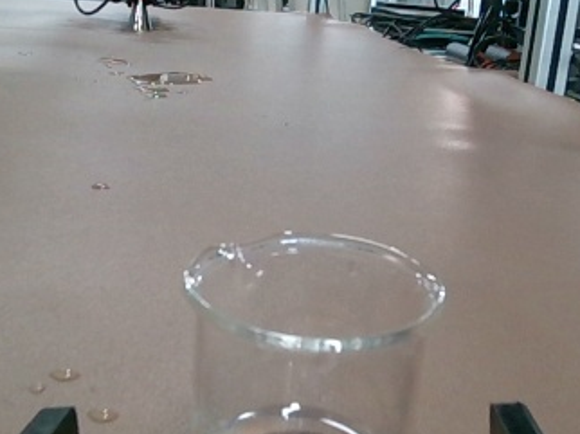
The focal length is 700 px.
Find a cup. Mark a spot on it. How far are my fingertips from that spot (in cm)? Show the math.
Where the fingertips would meet: at (287, 413), depth: about 16.4 cm
Cup: at (312, 319), depth: about 24.6 cm
Forward = object depth - fingertip depth = 24.6 - 16.4 = 8.2 cm
Right of the fingertips: about 0.3 cm
Down from the fingertips: about -0.3 cm
Straight-line distance = sqrt(forward^2 + right^2 + down^2) = sqrt(8.2^2 + 0.3^2 + (-0.3)^2) = 8.2 cm
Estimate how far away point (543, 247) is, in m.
0.33
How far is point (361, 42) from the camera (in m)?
1.23
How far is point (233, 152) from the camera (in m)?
0.45
